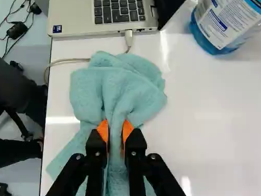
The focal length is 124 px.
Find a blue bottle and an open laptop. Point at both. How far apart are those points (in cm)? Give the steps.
Blue bottle: at (231, 14), depth ≈ 17.5 cm
Open laptop: at (99, 6), depth ≈ 25.8 cm
Difference across the image ≈ 21.6 cm
Depth difference = 25.8 - 17.5 = 8.3 cm
Distance = √(difference across the image² + depth difference²) = √(21.6² + 8.3²) = 23.1 cm
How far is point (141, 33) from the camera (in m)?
0.256
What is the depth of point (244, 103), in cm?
21.9
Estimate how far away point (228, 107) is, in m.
0.218
